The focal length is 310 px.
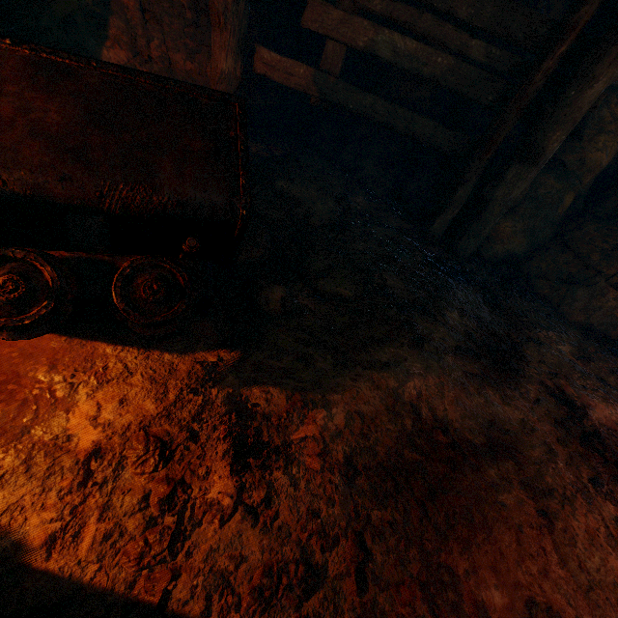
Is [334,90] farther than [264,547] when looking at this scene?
Yes

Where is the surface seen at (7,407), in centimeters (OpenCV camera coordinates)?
(-151, 50, 155)

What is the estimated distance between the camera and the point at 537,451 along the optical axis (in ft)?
7.63

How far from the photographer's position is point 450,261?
392cm

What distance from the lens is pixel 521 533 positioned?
6.21 feet

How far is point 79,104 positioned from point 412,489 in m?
2.75

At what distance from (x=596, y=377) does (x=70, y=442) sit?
4.48 meters

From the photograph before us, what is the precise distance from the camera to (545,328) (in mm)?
3555

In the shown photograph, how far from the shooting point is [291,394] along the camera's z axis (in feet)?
6.56

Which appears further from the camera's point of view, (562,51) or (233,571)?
(562,51)

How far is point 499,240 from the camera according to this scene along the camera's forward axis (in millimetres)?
4031

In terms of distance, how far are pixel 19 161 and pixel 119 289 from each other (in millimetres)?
669

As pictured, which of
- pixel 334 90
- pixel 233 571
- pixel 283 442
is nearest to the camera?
pixel 233 571

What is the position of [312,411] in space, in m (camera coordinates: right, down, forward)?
(0.02, 0.65, 1.96)

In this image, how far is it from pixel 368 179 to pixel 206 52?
8.71 feet

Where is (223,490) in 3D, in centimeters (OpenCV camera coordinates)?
(-43, 91, 156)

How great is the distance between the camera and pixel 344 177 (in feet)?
13.5

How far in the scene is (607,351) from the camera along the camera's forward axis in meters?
3.61

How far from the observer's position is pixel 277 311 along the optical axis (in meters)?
2.40

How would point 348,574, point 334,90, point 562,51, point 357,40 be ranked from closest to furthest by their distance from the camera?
point 348,574, point 562,51, point 357,40, point 334,90

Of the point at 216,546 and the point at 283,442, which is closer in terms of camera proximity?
the point at 216,546

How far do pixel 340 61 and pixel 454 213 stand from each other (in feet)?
6.99

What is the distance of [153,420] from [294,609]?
1.11 m
